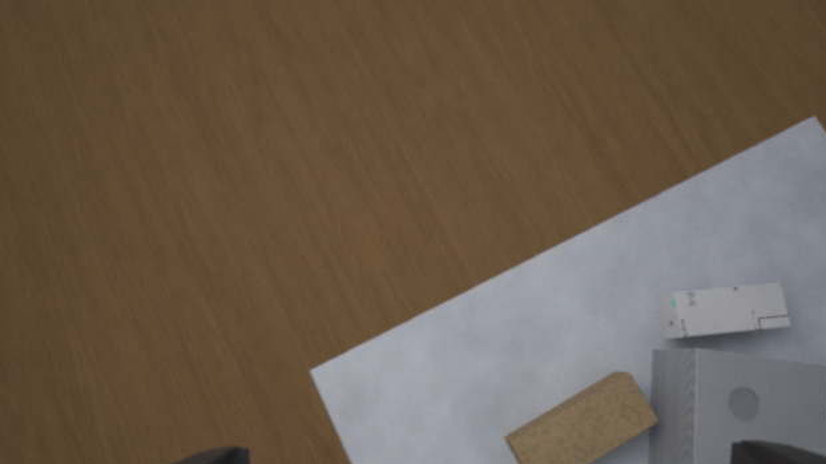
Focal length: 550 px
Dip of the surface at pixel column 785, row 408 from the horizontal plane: 0°
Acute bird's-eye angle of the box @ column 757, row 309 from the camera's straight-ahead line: 84°
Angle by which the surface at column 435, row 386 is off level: 0°
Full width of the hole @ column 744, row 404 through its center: 2.4 cm
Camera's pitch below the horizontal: 77°
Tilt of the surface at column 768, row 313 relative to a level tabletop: 0°
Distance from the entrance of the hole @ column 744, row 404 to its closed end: 0.4 cm
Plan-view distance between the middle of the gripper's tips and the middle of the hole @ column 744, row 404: 22.3 cm
